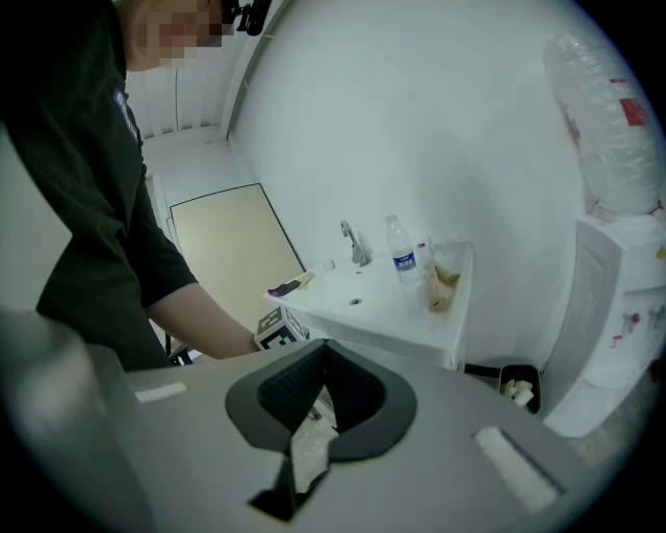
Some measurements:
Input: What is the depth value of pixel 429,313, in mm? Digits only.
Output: 317
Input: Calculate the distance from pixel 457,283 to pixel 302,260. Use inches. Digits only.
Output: 50.7
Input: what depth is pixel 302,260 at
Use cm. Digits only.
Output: 148.0
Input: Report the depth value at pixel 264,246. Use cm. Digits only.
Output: 139.0
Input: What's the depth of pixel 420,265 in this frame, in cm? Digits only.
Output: 55.5
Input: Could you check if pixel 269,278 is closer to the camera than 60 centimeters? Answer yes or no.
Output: No.
